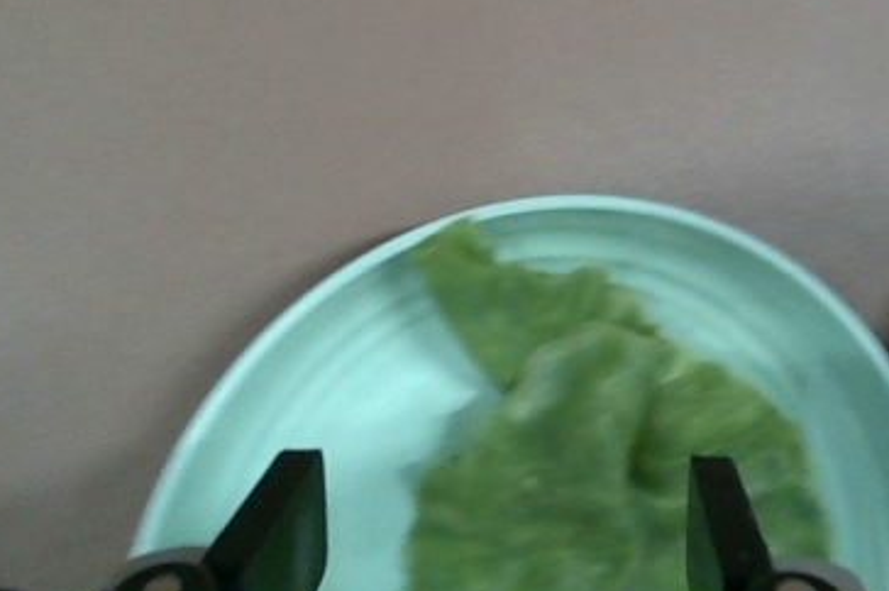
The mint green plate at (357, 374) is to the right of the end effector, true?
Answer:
No
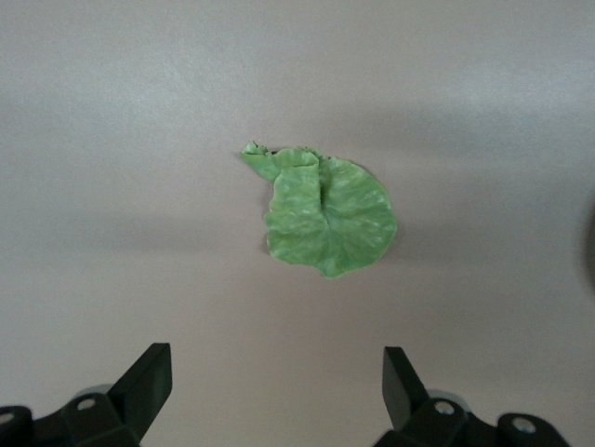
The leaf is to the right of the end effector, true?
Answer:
Yes
